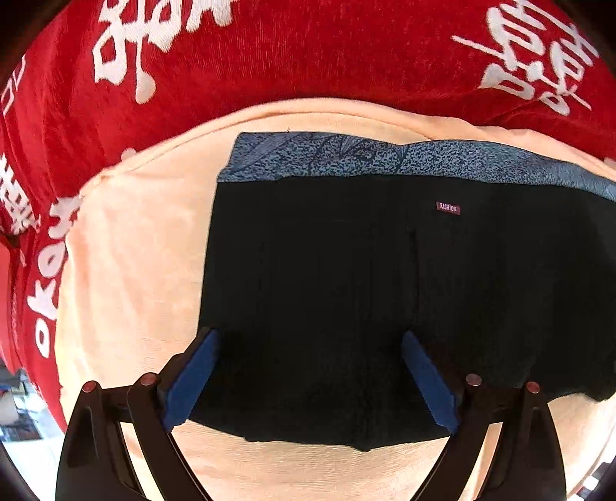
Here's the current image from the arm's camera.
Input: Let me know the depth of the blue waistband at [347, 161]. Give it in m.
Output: roughly 0.156 m
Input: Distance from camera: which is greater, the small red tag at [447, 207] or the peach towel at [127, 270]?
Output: the peach towel
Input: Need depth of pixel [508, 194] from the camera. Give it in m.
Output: roughly 0.140 m
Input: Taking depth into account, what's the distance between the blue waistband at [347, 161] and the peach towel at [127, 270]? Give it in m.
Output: roughly 0.230 m
